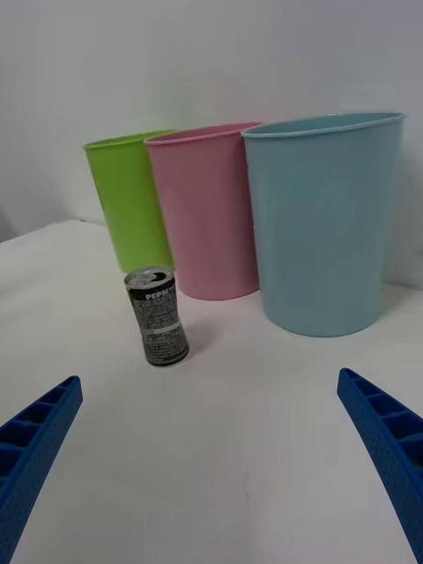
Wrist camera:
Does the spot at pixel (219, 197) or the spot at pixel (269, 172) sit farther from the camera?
The spot at pixel (219, 197).

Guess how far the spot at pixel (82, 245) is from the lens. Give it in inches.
32.0 inches.

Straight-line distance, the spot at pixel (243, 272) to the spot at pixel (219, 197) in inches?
4.4 inches.

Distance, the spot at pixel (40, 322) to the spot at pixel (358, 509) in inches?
18.3 inches.

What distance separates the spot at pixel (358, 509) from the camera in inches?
9.1 inches.

